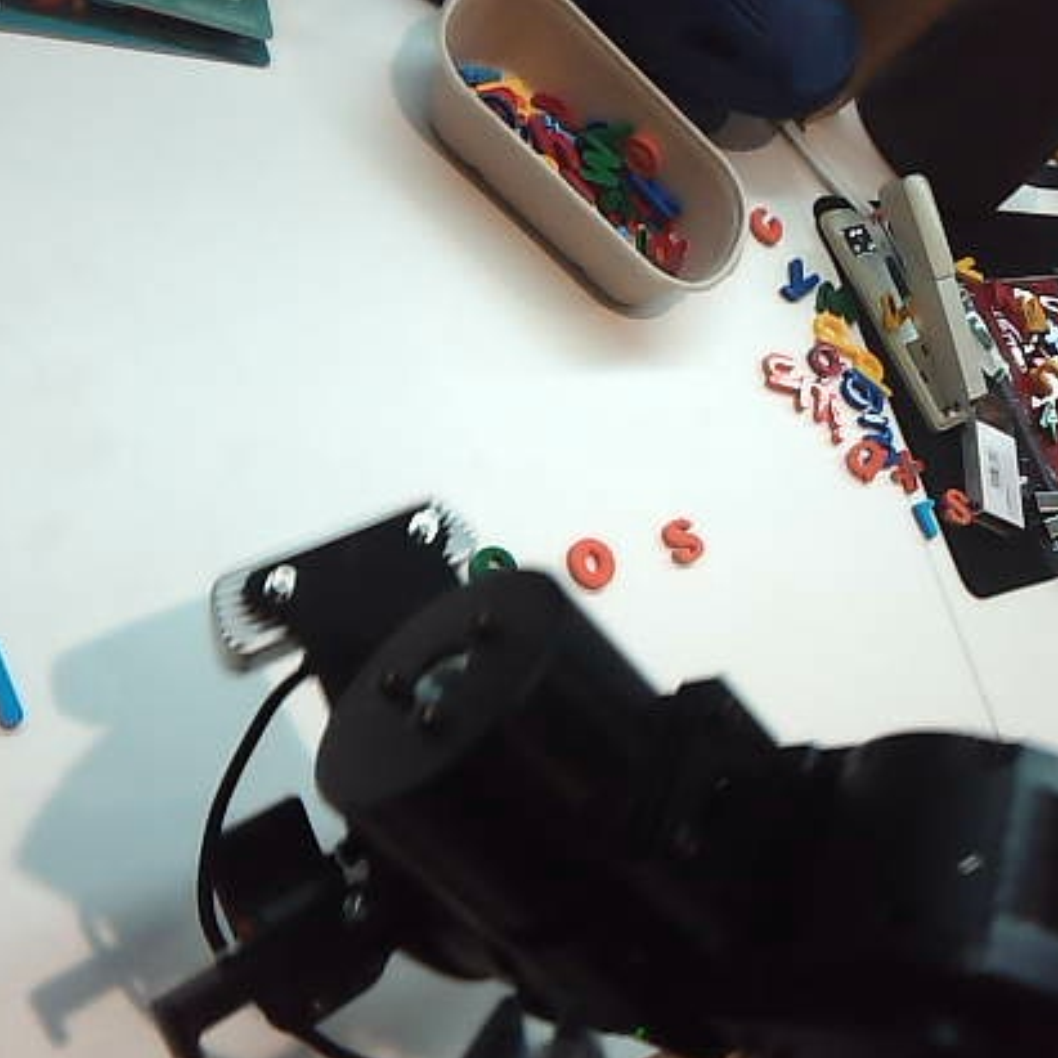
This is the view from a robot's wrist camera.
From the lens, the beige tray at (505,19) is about 61.6 cm away.
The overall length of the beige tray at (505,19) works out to 19.0 cm.
